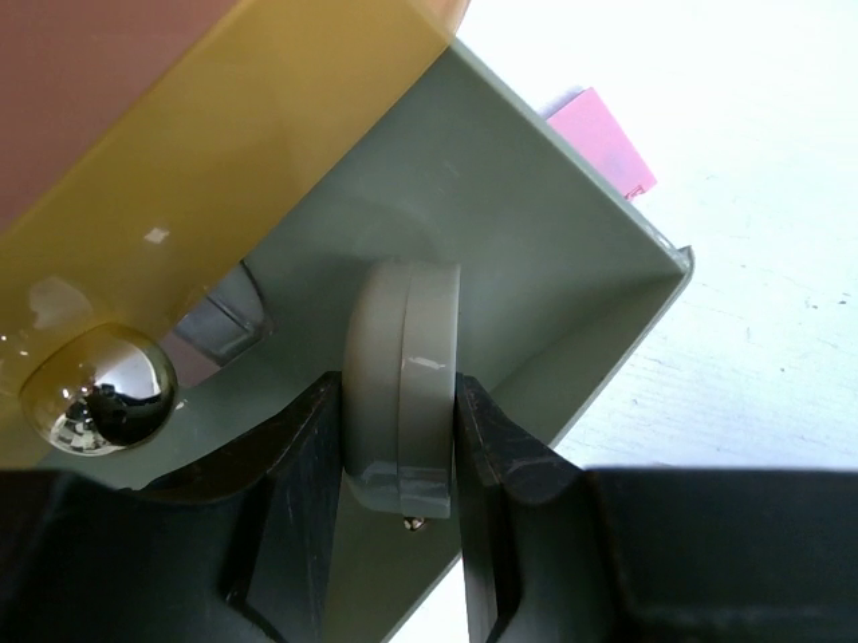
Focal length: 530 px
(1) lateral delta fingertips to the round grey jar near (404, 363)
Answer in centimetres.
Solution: That's 0.2 cm to the right.
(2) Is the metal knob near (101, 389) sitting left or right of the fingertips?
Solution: Left!
